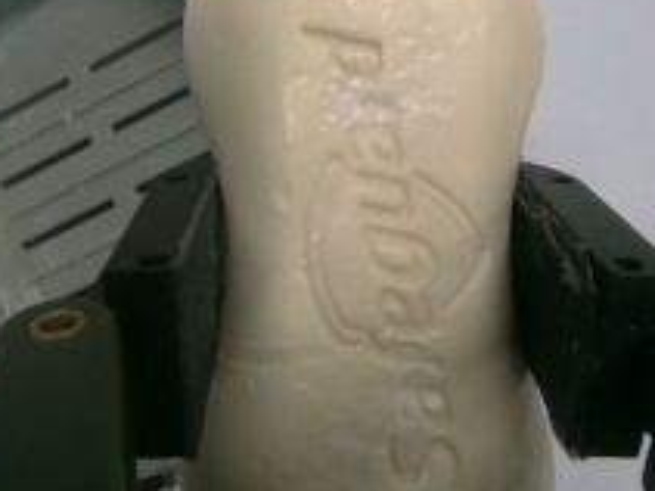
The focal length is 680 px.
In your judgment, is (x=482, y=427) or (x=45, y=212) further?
(x=45, y=212)

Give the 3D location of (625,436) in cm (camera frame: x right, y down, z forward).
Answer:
(3.4, 2.1, 7.6)

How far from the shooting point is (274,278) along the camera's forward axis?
0.261ft

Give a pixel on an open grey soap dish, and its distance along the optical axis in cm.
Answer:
(20, 122), 15.7 cm

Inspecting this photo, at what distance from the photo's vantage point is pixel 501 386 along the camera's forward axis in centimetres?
8.2

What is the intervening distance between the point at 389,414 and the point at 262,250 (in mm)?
24

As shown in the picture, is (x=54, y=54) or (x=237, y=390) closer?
(x=237, y=390)

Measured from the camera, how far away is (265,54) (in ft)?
0.254

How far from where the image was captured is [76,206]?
6.03 inches

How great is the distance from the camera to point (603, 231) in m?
0.079

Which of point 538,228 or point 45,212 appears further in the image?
point 45,212

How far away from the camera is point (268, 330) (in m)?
0.079

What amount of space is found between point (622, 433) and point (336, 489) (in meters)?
0.033

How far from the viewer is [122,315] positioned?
7.1 centimetres

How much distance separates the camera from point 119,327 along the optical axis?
0.229 ft

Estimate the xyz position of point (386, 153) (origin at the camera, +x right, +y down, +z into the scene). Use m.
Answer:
(0.007, -0.011, 0.078)

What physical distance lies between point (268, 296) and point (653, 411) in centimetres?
4.5

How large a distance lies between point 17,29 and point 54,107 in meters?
0.022
